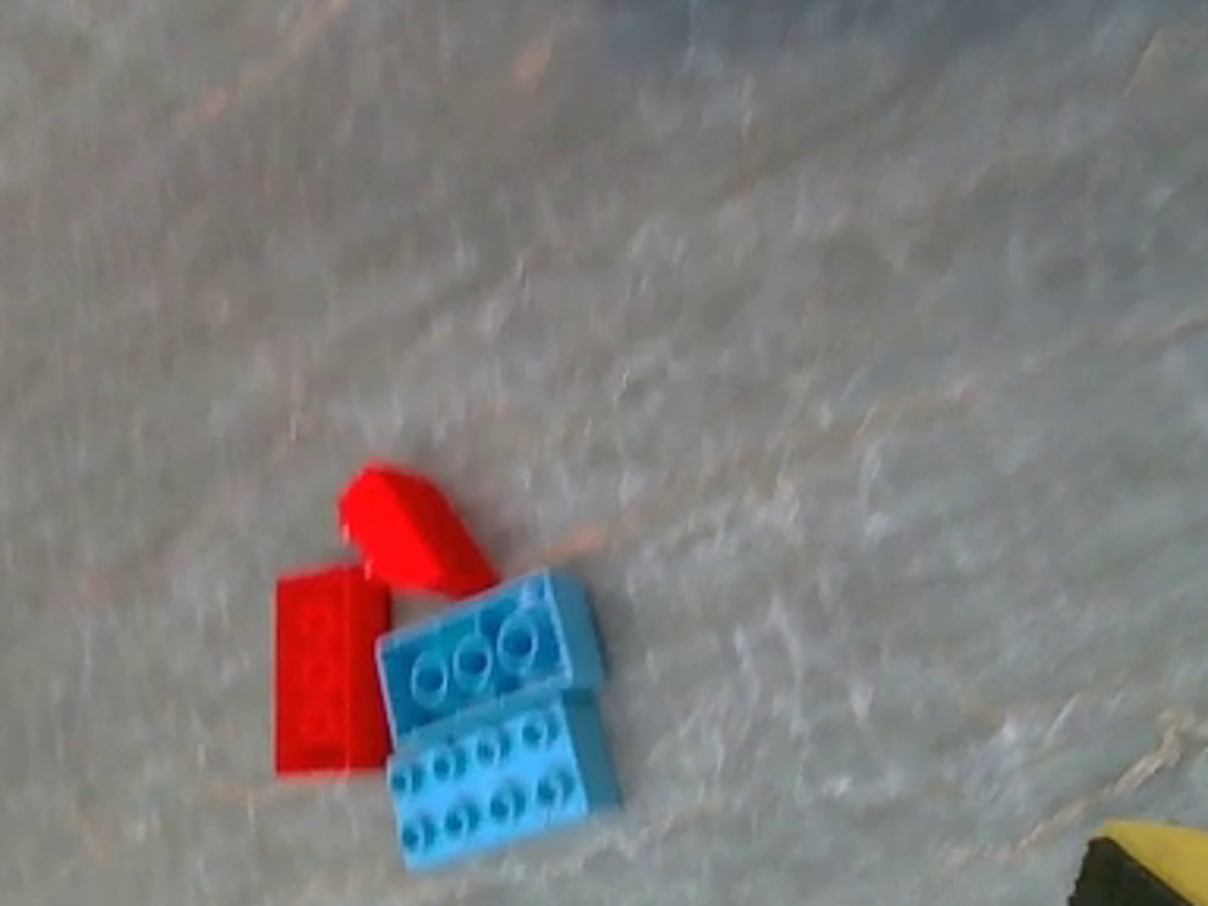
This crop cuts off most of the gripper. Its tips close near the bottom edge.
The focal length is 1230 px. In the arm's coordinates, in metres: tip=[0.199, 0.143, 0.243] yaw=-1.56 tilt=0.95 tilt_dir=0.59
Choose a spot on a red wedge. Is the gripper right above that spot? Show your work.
Red wedge: pixel (413, 526)
Where the gripper would land: (1106, 816)
Offset right in the image ≈ -0.170 m
Offset up in the image ≈ 0.081 m
Image right, in the arm's axes = (cos(yaw), sin(yaw)) = (cos(-1.56), sin(-1.56)) = (0.011, -1.000)
Image up, in the arm's axes = (-sin(yaw), cos(yaw)) = (1.000, 0.011)
Move = offset right × image right + offset up × image up = -0.170 × (0.011, -1.000) + 0.081 × (1.000, 0.011) = (0.079, 0.171) m
New position = tip + move = (0.199, 0.143) + (0.079, 0.171) = (0.278, 0.314) m
Length of the move = √(0.079² + 0.171²) = 0.188 m
Lined up (within 0.02 m)? 0.188 ≥ 0.02, so no
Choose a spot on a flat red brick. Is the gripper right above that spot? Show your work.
Flat red brick: pixel (331, 671)
Where the gripper would land: (1106, 816)
Offset right in the image ≈ -0.212 m
Offset up in the image ≈ 0.042 m
Image right, in the arm's axes = (cos(yaw), sin(yaw)) = (cos(-1.56), sin(-1.56)) = (0.011, -1.000)
Image up, in the arm's axes = (-sin(yaw), cos(yaw)) = (1.000, 0.011)
Move = offset right × image right + offset up × image up = -0.212 × (0.011, -1.000) + 0.042 × (1.000, 0.011) = (0.040, 0.212) m
New position = tip + move = (0.199, 0.143) + (0.040, 0.212) = (0.239, 0.355) m
Length of the move = √(0.040² + 0.212²) = 0.216 m
Lined up (within 0.02 m)? 0.216 ≥ 0.02, so no
